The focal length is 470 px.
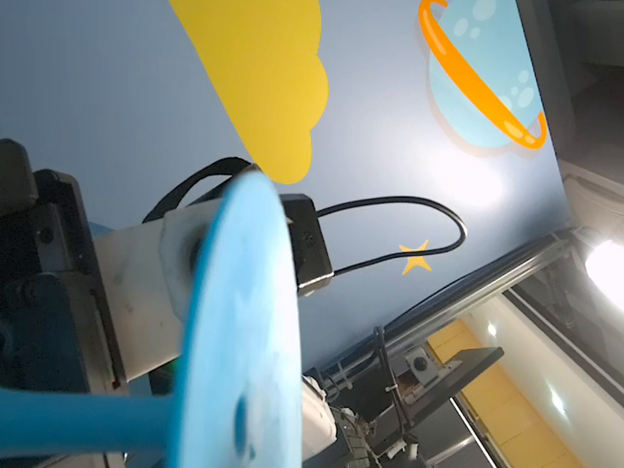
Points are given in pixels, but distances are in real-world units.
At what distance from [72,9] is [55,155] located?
6.89 inches

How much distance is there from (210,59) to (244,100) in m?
0.067

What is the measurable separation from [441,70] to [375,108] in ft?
0.365

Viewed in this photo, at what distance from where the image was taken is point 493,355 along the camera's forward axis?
71.7 centimetres

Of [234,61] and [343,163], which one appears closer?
[234,61]

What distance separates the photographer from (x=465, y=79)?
0.713 m

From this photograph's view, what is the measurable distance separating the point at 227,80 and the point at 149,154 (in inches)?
5.66

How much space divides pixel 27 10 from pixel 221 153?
10.97 inches

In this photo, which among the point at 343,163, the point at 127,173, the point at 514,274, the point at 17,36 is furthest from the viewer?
the point at 514,274

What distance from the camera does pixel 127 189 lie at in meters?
0.663

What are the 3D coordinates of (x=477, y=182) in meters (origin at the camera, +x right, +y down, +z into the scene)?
(0.273, -0.079, 0.787)

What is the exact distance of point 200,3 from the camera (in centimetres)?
59.0

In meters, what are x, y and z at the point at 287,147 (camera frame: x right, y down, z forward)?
(-0.038, -0.116, 0.691)

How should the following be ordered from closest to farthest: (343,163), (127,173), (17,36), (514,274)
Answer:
(17,36) < (127,173) < (343,163) < (514,274)

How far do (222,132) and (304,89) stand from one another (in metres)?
0.130

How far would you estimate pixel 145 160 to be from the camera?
0.652 m

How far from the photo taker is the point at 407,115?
71.4 centimetres

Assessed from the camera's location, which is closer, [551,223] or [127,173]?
[127,173]

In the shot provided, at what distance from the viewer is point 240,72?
2.083 feet

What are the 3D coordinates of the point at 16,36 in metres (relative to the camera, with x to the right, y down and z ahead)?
(-0.357, -0.222, 0.560)

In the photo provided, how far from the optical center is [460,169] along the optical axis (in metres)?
0.770

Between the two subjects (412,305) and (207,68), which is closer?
(207,68)

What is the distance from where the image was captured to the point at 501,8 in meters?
0.683
